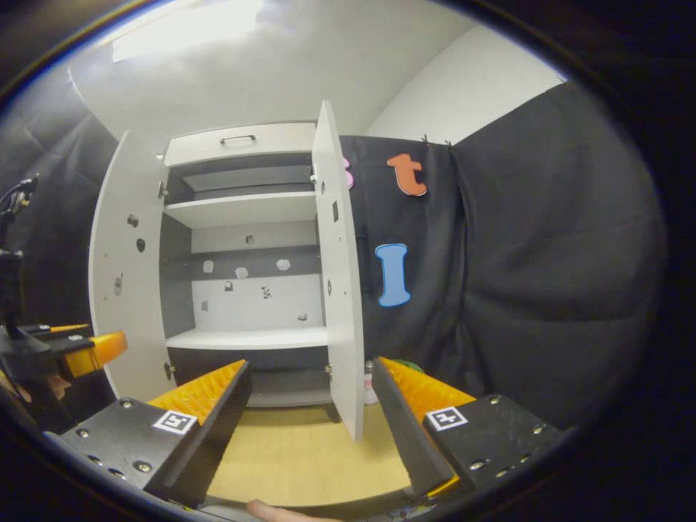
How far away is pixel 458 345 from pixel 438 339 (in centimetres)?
16.1

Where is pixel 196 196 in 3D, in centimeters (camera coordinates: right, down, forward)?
(-56.9, -29.2, 71.7)

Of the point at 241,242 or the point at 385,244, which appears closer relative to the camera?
the point at 241,242

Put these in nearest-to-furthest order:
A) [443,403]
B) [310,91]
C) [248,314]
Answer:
[443,403], [248,314], [310,91]

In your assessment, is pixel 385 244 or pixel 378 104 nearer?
pixel 385 244

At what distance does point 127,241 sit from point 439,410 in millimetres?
606

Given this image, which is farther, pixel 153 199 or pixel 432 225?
pixel 432 225

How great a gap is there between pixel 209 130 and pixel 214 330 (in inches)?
31.45

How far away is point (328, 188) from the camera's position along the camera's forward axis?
45.6cm

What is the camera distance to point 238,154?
554mm

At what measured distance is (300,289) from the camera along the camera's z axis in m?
0.839

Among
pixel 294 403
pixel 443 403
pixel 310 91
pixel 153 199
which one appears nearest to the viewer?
pixel 443 403

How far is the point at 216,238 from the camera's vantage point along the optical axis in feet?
2.485

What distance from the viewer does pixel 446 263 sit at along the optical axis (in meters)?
1.025

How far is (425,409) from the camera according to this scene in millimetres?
87

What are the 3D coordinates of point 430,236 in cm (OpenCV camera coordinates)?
(39.1, -12.9, 104.2)

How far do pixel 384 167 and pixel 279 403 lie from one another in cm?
117.9

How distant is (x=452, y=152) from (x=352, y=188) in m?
0.645

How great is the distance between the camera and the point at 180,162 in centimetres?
49.5

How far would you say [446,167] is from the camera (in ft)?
3.477

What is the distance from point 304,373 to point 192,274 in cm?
61.3

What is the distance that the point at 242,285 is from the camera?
2.541ft

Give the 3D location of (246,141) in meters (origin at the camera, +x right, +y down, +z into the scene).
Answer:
(-0.290, -0.419, 0.565)
